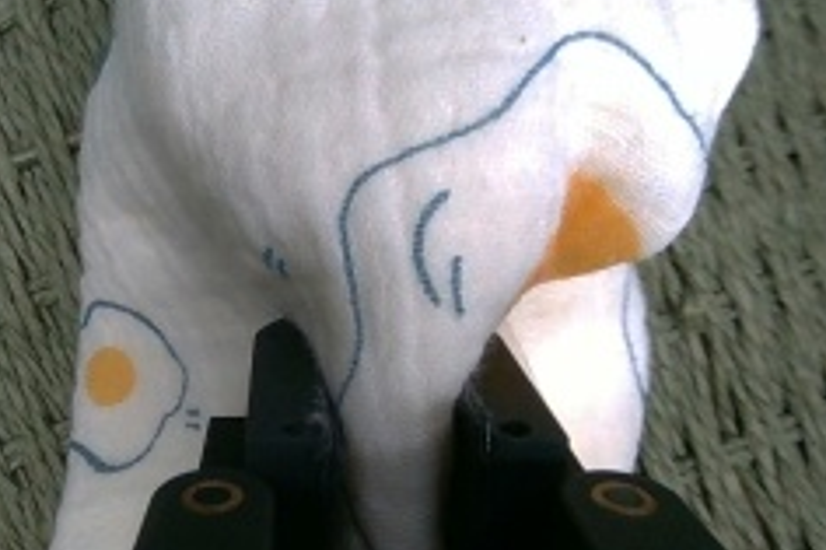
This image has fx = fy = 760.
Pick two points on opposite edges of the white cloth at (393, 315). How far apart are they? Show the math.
True size ≈ 8.6 cm
Edges: (86, 284), (647, 342)
Size in the image = √((647 − 86)² + (342 − 284)²) = 564 px
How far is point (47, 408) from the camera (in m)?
0.143
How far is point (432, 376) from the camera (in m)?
0.087
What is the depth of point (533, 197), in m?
0.084
